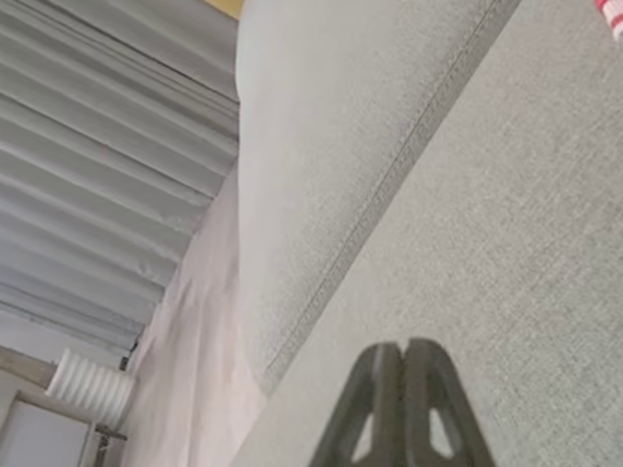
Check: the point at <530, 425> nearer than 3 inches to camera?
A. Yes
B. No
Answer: B
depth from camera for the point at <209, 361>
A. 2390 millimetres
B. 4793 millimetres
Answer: A
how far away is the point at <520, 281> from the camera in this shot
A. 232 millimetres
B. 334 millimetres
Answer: A
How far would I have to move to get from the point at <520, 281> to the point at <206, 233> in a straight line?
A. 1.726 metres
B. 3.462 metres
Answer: B
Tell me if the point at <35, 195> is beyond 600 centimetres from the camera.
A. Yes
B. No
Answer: B
